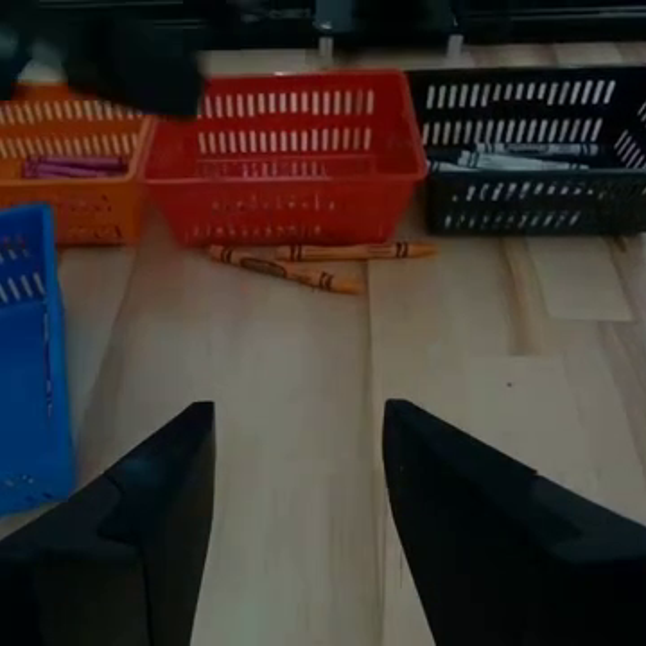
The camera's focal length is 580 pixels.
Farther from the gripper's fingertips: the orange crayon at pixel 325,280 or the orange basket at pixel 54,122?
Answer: orange basket
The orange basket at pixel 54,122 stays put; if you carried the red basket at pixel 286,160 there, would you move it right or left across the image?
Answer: left
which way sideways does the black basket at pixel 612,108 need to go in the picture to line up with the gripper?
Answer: left
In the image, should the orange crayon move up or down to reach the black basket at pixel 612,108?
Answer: up
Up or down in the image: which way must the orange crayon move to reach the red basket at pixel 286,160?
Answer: up
